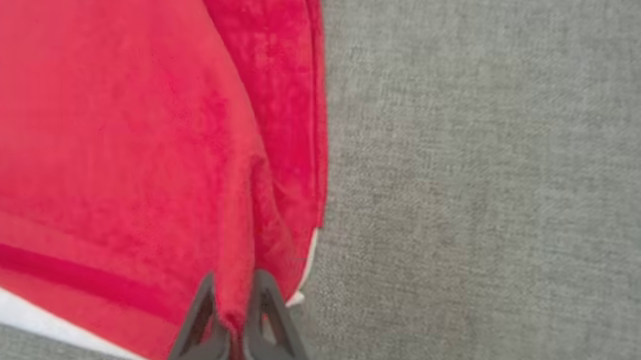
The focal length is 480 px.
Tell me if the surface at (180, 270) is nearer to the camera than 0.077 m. no
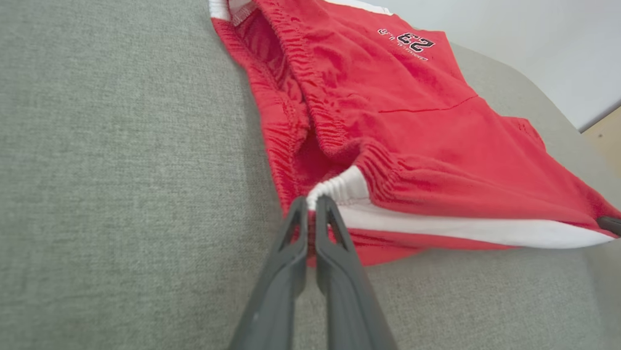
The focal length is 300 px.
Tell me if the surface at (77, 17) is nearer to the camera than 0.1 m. no
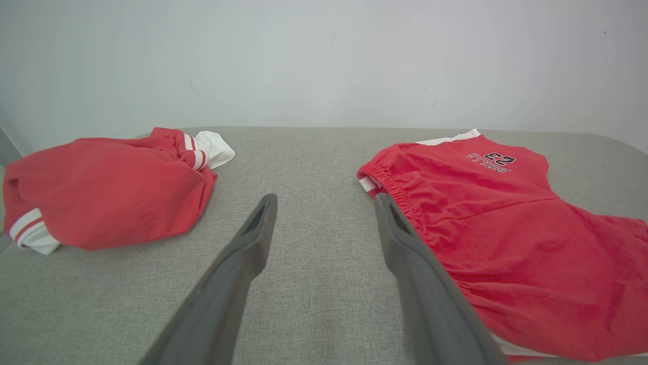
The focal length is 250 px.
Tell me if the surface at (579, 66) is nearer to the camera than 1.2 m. yes
